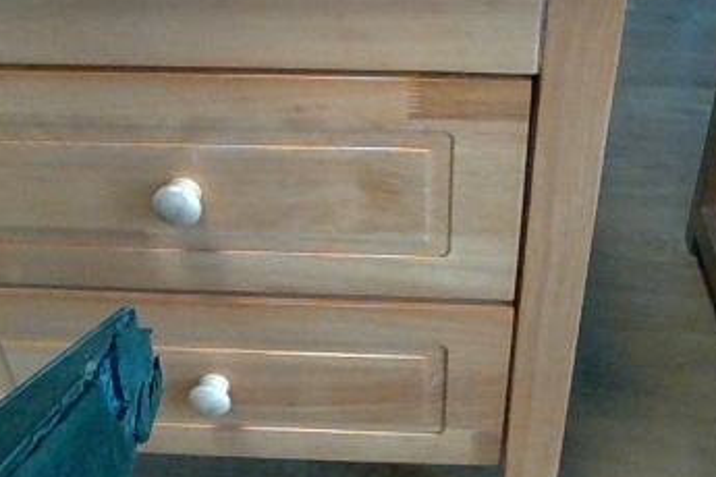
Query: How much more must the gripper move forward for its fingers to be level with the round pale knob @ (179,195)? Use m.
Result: 0.284
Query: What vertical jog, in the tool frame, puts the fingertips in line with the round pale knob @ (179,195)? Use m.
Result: 0.171 down
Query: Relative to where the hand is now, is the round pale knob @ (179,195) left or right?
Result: left
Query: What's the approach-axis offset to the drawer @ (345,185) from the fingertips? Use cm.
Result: 29.6
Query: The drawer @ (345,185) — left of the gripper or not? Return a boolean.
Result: True
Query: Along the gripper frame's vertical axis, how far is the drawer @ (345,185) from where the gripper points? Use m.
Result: 0.172 down
